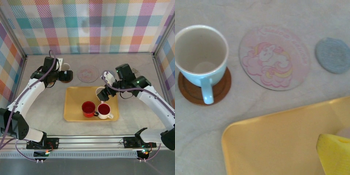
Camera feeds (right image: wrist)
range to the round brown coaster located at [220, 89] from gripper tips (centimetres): 21.6
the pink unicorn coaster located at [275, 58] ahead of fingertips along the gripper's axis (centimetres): 27.8
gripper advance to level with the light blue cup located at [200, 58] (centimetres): 21.9
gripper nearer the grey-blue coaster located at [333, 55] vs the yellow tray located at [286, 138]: yellow tray
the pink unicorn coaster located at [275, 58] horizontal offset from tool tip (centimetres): right 7.7
